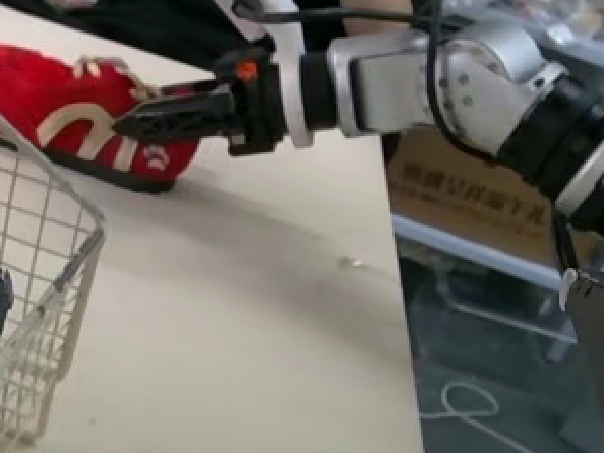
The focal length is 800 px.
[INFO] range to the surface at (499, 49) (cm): 43.0
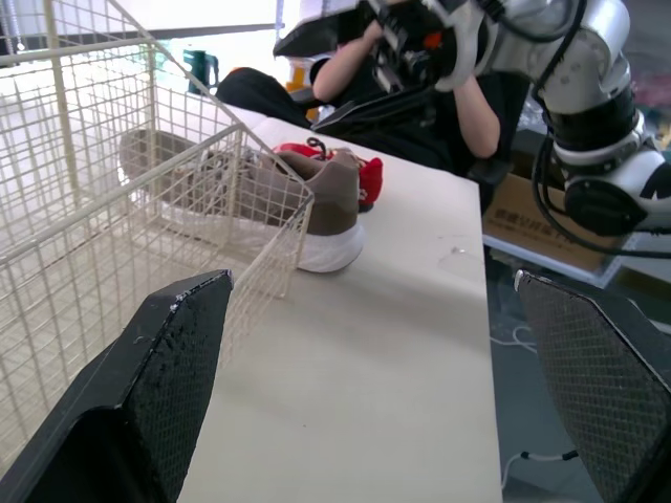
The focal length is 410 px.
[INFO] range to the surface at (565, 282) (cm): 8.4
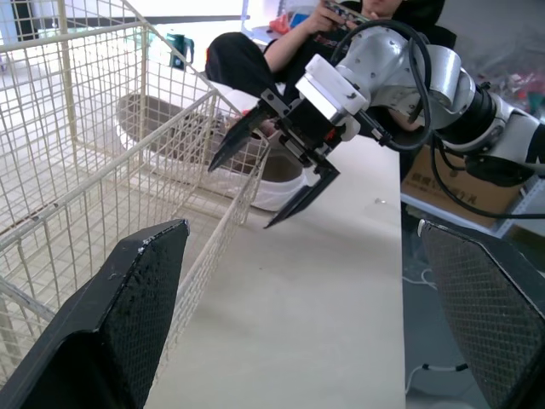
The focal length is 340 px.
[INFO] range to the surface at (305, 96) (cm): 26.8
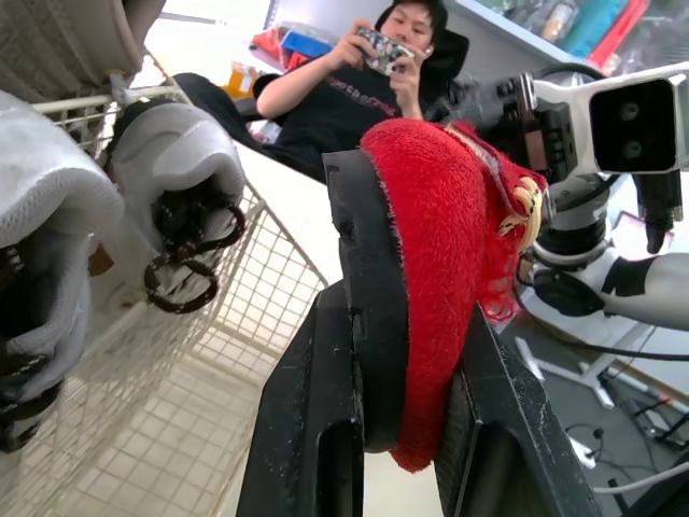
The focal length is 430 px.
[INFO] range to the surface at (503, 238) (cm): 9.7
